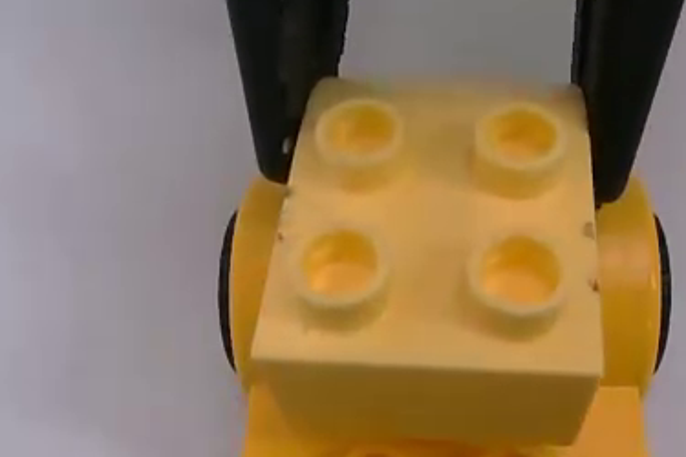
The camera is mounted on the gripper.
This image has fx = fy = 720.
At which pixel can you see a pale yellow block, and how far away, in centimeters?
(436, 255), 7.0 centimeters
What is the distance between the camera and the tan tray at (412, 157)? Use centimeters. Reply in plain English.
I can't spot any tan tray.
